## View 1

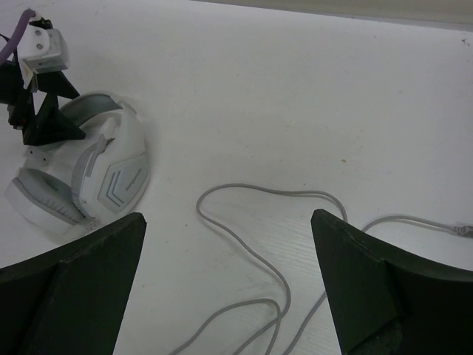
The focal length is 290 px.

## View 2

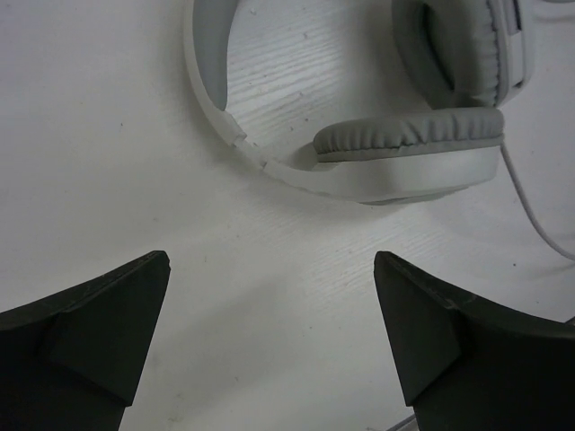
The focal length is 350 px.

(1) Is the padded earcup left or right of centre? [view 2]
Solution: right
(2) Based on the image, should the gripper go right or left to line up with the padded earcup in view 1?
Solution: left
